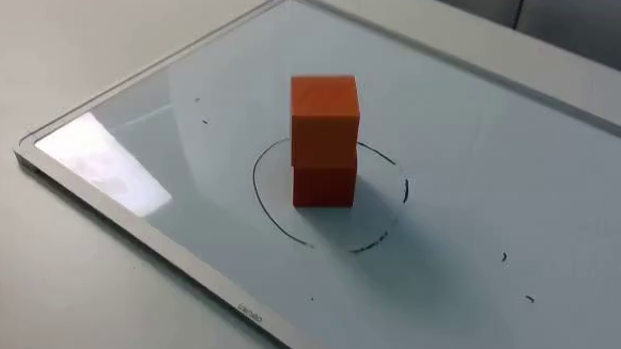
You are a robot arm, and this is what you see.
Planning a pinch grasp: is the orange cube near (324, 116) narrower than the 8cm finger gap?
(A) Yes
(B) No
(A)

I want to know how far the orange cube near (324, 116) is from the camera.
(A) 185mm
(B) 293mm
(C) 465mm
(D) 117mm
(C)

